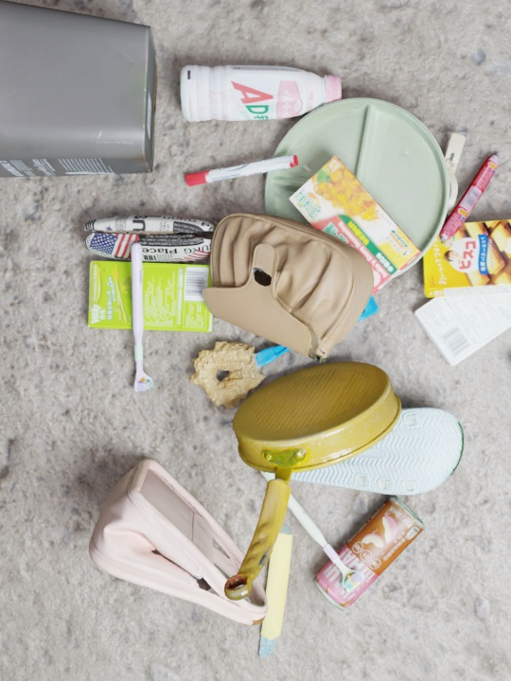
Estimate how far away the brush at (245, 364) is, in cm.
109.2
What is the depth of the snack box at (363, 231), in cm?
104.6
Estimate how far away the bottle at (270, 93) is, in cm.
107.7
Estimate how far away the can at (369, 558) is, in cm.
107.5
